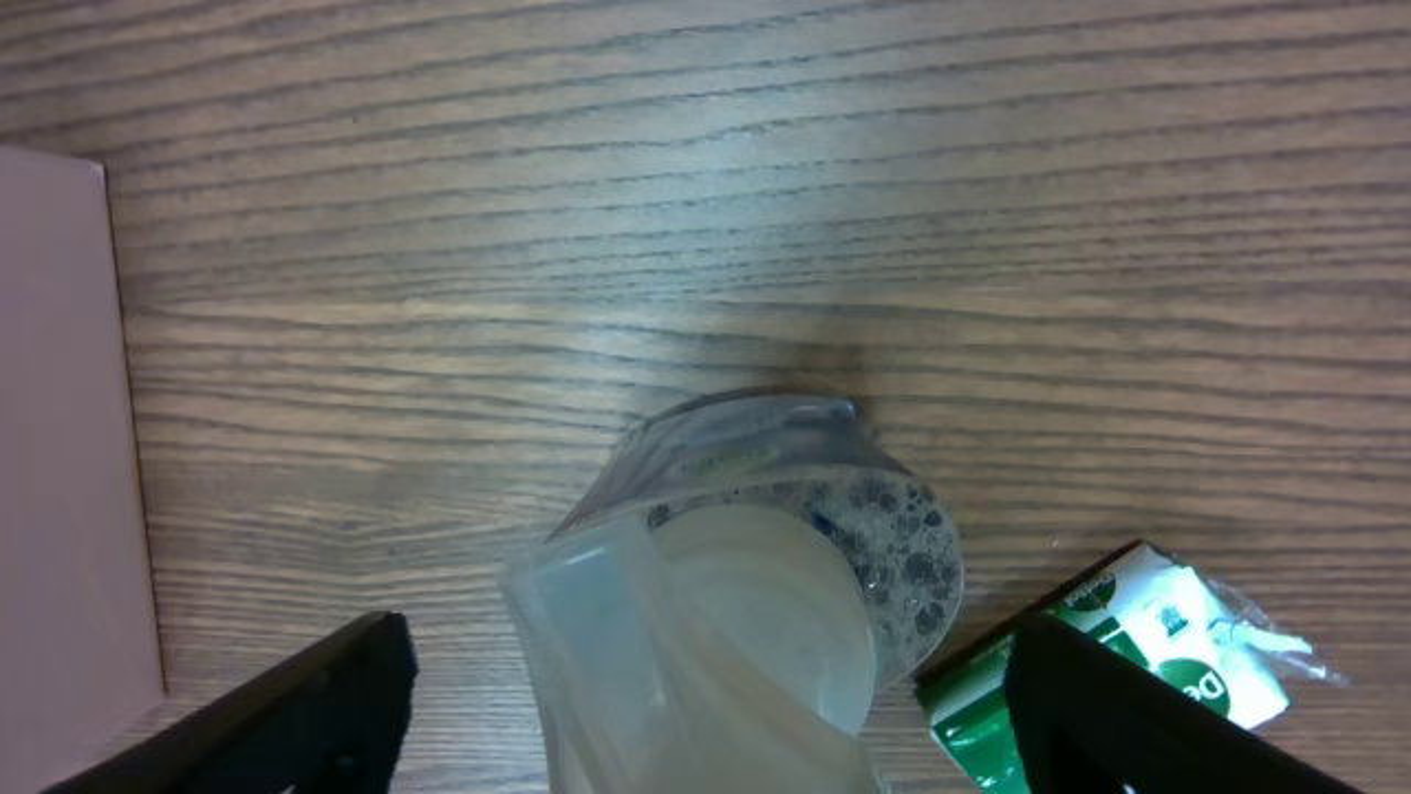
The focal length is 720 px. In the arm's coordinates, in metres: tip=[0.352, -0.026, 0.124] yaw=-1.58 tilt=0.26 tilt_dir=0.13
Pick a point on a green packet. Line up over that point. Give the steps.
Green packet: pixel (1156, 616)
Going straight down, the gripper lands at: (717, 433)
Gap right in the image ≈ 0.126 m
Gap up in the image ≈ -0.046 m
Image right, in the arm's axes = (cos(yaw), sin(yaw)) = (cos(-1.58), sin(-1.58)) = (-0.009, -1.000)
Image up, in the arm's axes = (-sin(yaw), cos(yaw)) = (1.000, -0.009)
Move = gap right × image right + gap up × image up = 0.126 × (-0.009, -1.000) + (-0.046) × (1.000, -0.009) = (-0.047, -0.126) m
Target = tip + move = (0.352, -0.026) + (-0.047, -0.126) = (0.305, -0.152) m
Length of the move = √((-0.047)² + (-0.126)²) = 0.134 m
Lined up already (within 0.02 m)? 0.134 ≥ 0.02, so no
